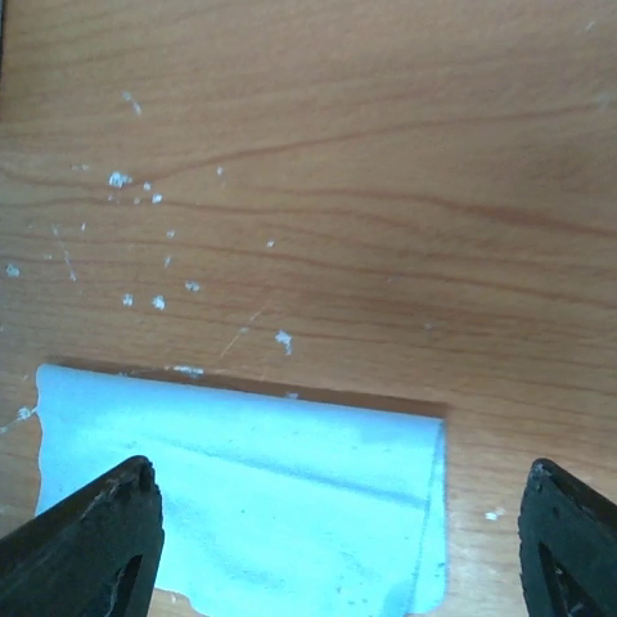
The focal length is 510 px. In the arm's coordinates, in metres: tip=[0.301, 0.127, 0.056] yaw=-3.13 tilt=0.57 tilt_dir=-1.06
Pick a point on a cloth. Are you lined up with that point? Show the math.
Cloth: at (255, 514)
Going straight down, the gripper lands at: (389, 423)
Offset right in the image ≈ -0.041 m
Offset up in the image ≈ -0.031 m
Image right, in the arm's axes = (cos(yaw), sin(yaw)) = (cos(-3.13), sin(-3.13)) = (-1.000, -0.012)
Image up, in the arm's axes = (-sin(yaw), cos(yaw)) = (0.012, -1.000)
Move = offset right * image right + offset up * image up = -0.041 * (-1.000, -0.012) + (-0.031) * (0.012, -1.000) = (0.041, 0.031) m
Target = tip + move = (0.301, 0.127) + (0.041, 0.031) = (0.342, 0.158) m
Distance to move = sqrt(0.041^2 + 0.031^2) = 0.051 m
Lined up (within 0.02 m)? 0.051 >= 0.02, so no
